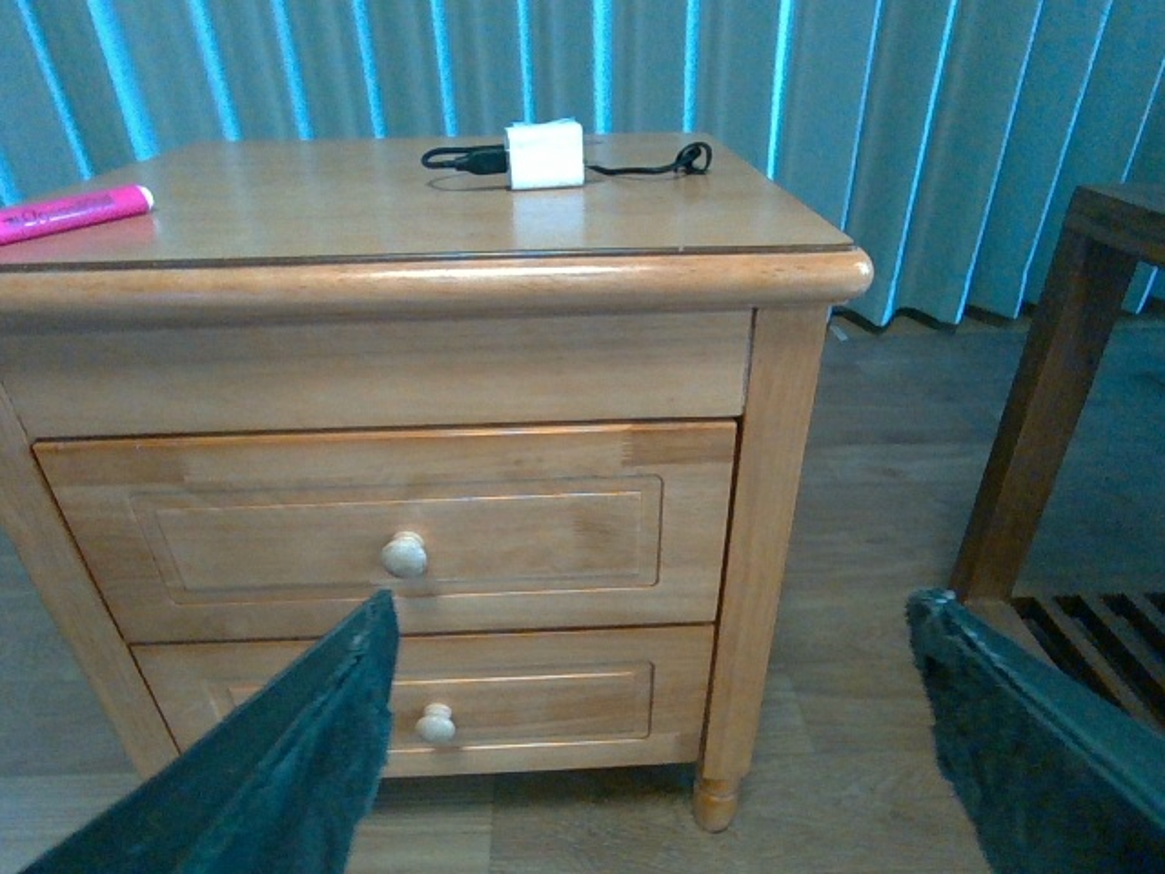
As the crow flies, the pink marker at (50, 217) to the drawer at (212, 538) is 19 cm.
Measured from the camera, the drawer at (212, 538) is 41 cm away.
